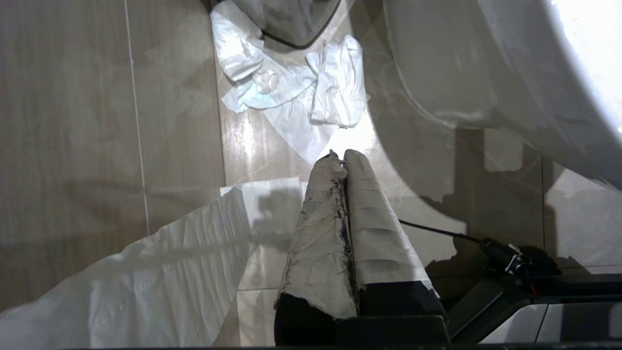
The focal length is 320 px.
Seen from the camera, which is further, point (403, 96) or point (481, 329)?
point (403, 96)

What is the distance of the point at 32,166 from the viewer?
21.8 cm

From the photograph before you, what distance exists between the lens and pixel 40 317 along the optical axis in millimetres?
100

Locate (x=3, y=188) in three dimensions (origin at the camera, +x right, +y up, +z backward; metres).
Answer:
(-0.194, -0.006, -0.197)

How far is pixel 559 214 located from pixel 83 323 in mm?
758

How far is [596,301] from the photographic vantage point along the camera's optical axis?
0.367 metres

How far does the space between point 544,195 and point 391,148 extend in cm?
31.4

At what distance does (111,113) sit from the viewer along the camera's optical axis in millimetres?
305

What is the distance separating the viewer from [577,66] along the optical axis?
0.183 m

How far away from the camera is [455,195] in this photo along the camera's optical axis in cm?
62.0

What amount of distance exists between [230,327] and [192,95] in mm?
436

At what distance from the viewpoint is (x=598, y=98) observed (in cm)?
18.4

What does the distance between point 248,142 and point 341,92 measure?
20.4 centimetres

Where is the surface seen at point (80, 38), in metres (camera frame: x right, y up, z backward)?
(-0.200, 0.121, -0.269)

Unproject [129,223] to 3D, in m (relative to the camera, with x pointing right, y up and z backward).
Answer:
(-0.183, -0.045, -0.312)

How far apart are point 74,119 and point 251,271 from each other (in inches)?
17.98

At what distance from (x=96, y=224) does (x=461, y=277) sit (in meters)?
0.625

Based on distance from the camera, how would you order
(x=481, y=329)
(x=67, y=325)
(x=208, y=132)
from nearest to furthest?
(x=67, y=325), (x=481, y=329), (x=208, y=132)

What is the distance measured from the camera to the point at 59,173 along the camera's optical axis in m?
0.239

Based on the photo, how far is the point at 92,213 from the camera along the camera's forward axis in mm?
264

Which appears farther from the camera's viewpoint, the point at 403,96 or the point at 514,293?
the point at 403,96

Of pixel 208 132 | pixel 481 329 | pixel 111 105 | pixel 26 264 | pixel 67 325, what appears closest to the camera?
pixel 67 325

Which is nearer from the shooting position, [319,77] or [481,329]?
[481,329]
